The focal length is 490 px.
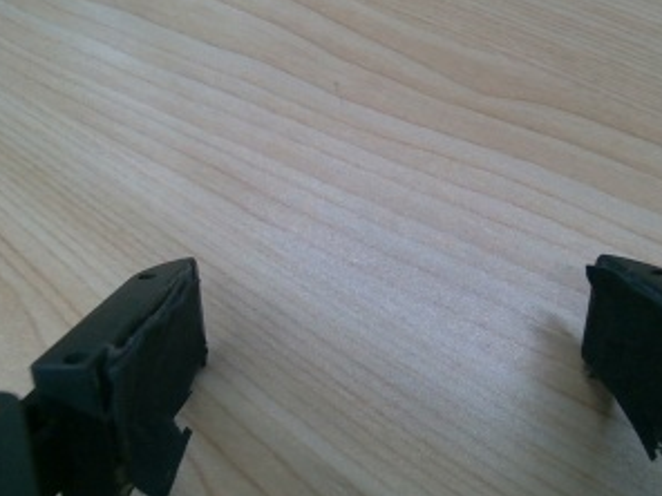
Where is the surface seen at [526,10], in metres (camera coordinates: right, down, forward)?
(0.064, -0.077, 0.154)

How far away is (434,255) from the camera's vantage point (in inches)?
4.47

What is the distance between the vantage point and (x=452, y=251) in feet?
0.373

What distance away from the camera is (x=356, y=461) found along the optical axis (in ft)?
0.306

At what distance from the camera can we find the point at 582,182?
0.121 m

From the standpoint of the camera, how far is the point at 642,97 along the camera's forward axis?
0.440 feet

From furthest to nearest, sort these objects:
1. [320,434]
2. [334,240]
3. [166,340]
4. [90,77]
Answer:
[90,77], [334,240], [320,434], [166,340]

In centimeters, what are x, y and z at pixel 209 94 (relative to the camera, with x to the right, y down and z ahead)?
(-3.5, -4.4, 14.1)

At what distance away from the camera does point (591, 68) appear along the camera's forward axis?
5.53 inches

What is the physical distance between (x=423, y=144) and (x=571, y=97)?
0.047 metres

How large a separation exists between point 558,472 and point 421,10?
138mm

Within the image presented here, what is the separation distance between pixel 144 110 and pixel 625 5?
15.5 cm

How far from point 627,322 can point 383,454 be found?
0.050 metres

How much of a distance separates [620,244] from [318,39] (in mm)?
104

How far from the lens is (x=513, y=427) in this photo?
0.311ft

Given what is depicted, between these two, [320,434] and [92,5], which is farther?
[92,5]

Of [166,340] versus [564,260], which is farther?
[564,260]

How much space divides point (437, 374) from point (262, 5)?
0.423ft

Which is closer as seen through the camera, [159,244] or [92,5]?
[159,244]

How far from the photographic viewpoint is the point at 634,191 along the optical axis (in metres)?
0.119

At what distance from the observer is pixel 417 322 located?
4.17 inches

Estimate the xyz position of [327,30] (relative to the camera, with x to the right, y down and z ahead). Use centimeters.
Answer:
(-0.1, -6.9, 15.3)

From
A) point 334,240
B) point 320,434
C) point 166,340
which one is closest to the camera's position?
point 166,340
